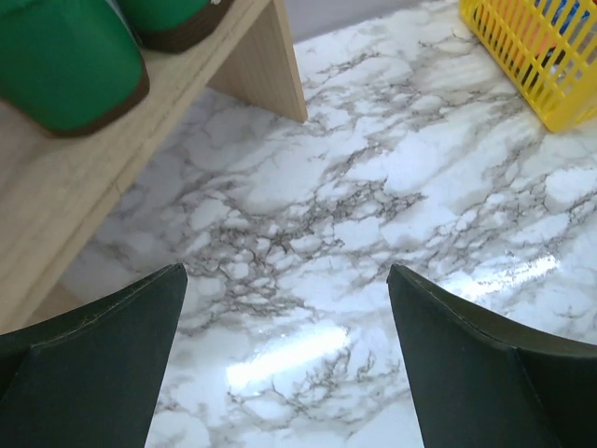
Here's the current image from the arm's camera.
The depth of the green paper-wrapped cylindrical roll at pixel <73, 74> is 0.253 meters.
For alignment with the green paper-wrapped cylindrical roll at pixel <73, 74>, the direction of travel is left.
